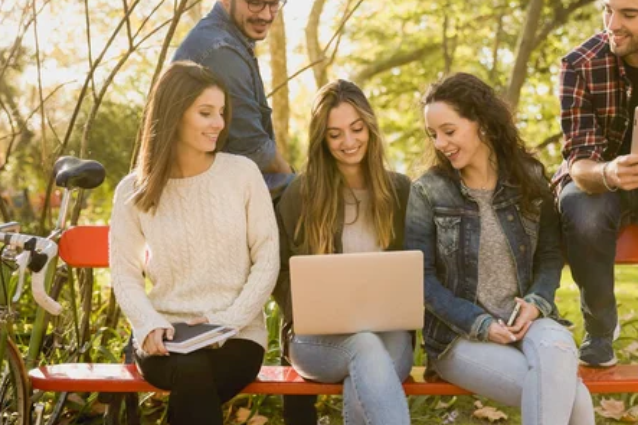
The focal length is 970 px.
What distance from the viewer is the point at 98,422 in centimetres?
412

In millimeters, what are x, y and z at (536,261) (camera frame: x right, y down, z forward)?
(769, 173, 3398)

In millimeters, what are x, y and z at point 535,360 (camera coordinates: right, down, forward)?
(675, 464, 3009)

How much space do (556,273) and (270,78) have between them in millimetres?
6011

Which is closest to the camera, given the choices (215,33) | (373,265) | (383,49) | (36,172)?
(373,265)

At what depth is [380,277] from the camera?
10.1 feet

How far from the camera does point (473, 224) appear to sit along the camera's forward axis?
10.9ft

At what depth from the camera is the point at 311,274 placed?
3.05 m

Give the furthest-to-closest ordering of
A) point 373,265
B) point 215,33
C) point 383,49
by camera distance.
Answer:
1. point 383,49
2. point 215,33
3. point 373,265

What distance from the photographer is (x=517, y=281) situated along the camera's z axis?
3.32 meters

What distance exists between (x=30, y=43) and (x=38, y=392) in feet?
10.8

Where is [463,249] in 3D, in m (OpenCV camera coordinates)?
(0.49, 0.13, 3.30)

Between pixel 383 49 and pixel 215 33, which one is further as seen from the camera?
pixel 383 49

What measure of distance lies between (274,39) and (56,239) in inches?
175

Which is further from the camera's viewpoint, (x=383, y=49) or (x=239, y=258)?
(x=383, y=49)

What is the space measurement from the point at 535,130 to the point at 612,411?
27.6 feet

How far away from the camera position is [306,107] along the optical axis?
1702 cm

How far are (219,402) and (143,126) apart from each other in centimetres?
100

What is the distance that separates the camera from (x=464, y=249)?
3.30 metres

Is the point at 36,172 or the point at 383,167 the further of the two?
the point at 36,172

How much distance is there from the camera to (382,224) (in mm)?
3399

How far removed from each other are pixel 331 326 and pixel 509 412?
145 centimetres

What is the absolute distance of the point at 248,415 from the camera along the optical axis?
13.5 feet
